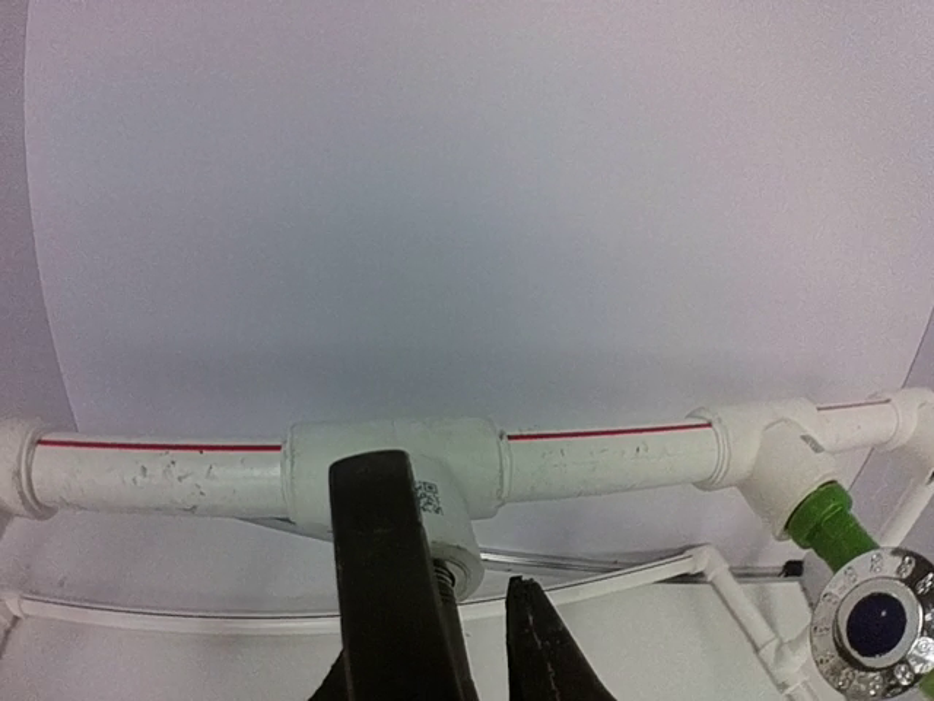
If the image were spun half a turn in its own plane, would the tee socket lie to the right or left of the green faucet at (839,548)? Right
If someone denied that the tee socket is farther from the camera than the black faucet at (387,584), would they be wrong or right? Wrong
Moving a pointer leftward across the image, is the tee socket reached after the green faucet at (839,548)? Yes
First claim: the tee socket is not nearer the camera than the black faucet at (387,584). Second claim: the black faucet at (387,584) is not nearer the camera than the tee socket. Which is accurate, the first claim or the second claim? The first claim
